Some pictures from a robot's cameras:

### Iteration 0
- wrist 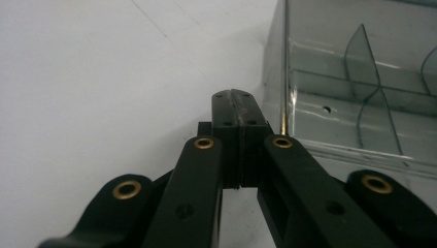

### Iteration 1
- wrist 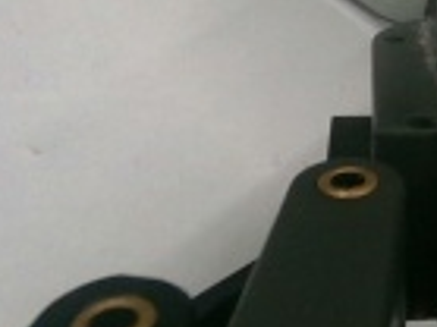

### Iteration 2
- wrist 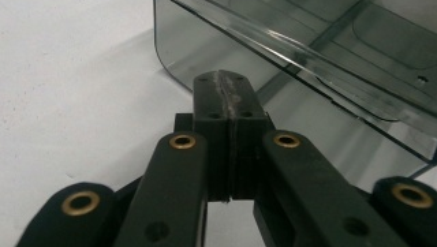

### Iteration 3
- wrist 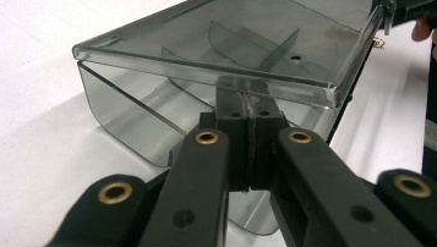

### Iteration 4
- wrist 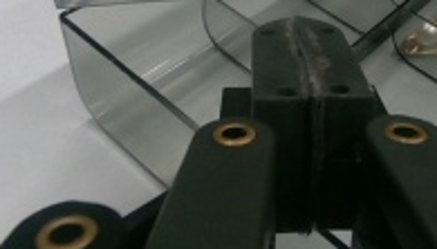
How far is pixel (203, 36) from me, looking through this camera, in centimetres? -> Pixel (203, 36) sits about 21.5 cm away.
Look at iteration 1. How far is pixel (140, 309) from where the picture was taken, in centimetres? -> That's 6.7 cm.
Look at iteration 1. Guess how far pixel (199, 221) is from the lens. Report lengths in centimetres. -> The camera is 13.4 cm from pixel (199, 221).
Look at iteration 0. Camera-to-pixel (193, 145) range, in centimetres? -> I'd estimate 7.7 cm.
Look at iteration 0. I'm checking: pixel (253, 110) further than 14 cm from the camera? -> No.
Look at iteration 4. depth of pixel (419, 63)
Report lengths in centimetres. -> Close to 21.5 cm.
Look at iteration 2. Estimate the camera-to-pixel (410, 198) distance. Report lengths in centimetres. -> Its depth is about 6.4 cm.
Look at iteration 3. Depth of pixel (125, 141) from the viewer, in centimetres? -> Pixel (125, 141) sits about 15.8 cm away.
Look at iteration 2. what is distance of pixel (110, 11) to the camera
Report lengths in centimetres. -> Its depth is about 18.1 cm.
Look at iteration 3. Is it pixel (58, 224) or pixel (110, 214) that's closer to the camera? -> Pixel (110, 214), it seems.
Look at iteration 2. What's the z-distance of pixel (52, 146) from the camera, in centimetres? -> About 12.2 cm.
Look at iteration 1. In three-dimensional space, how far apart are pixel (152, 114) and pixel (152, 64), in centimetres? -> Around 1.3 cm, point to point.
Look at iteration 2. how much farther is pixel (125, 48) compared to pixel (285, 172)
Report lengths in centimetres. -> The gap is 9.6 cm.
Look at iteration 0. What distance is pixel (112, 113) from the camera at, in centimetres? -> About 13.7 cm.
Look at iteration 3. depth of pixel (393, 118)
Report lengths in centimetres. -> Estimated at 22.3 cm.
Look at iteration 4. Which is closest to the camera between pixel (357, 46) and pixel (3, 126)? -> Pixel (3, 126), I think.
